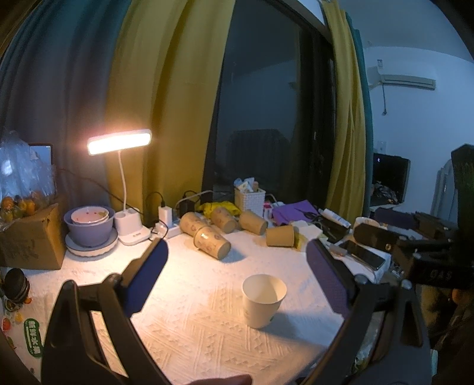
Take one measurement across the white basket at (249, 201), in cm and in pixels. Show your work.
Real size ≈ 12.0 cm
Edge pixels: (234, 199), (264, 202)
Size in the image = √((264 - 234)² + (202 - 199)²) = 30 px
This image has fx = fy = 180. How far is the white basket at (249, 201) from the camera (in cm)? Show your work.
Depth = focal length × real size / size in the image = 180 × 12.0 / 30 = 72.0 cm
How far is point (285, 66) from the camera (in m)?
1.06
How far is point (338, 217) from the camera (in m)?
0.62
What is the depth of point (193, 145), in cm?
59.9
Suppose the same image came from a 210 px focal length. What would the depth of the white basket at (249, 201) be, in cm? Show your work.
Depth = focal length × real size / size in the image = 210 × 12.0 / 30 = 84.0 cm
